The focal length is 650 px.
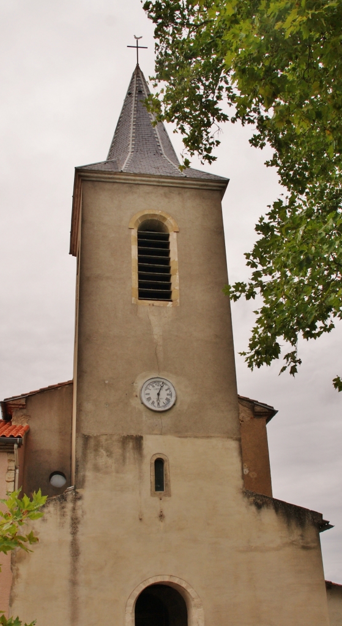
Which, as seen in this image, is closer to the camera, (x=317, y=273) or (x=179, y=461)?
(x=317, y=273)

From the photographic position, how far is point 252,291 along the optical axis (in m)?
11.5

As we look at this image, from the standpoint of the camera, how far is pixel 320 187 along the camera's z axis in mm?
11228

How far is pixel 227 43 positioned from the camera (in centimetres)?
961

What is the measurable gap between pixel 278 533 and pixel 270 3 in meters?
10.2

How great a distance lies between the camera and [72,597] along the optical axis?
12079mm

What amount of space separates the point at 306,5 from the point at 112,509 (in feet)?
32.4

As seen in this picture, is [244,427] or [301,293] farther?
[244,427]

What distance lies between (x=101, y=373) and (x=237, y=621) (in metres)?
5.81

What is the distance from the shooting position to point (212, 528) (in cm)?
1330

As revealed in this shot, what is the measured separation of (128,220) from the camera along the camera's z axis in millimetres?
16568

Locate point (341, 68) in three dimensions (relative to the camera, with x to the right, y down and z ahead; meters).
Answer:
(1.86, -2.68, 7.32)

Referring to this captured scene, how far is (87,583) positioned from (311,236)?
25.2 ft

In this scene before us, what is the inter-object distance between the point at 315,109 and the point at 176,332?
7.67 m

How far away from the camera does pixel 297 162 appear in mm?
11813

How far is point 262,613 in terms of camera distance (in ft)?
41.6

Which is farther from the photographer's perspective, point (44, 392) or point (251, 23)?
point (44, 392)

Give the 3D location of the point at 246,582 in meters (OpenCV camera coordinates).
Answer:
(1.51, 5.41, 12.89)

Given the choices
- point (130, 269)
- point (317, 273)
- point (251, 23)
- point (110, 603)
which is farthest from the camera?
point (130, 269)

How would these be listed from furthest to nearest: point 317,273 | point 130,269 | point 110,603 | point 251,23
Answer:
1. point 130,269
2. point 110,603
3. point 317,273
4. point 251,23

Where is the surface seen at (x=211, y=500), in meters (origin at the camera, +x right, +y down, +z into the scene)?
(0.85, 3.96, 13.59)

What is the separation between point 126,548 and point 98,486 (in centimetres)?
136

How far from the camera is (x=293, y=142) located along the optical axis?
11.6m
